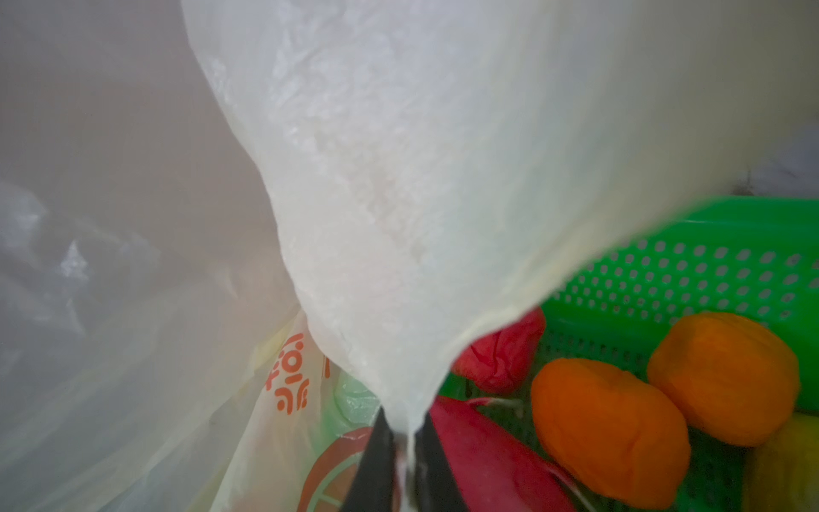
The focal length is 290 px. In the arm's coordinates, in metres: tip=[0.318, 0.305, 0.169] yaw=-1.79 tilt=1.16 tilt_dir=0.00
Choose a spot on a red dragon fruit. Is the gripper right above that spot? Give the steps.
Red dragon fruit: at (487, 469)
Where the gripper would land: (458, 436)
Offset right in the picture ≈ 0.012 m
Offset up in the picture ≈ -0.014 m
Picture right, in the arm's axes = (cos(yaw), sin(yaw)) = (cos(-1.79), sin(-1.79)) = (-0.217, -0.976)
Picture up, in the arm's axes = (-sin(yaw), cos(yaw)) = (0.976, -0.217)
Move = offset right × picture right + offset up × picture up = 0.012 × (-0.217, -0.976) + (-0.014) × (0.976, -0.217) = (-0.016, -0.009) m
Target = tip + move = (0.318, 0.305) + (-0.016, -0.009) = (0.302, 0.296) m
Length of the move = √((-0.016)² + (-0.009)²) = 0.018 m
Lined up (within 0.02 m)? 0.018 < 0.02, so yes
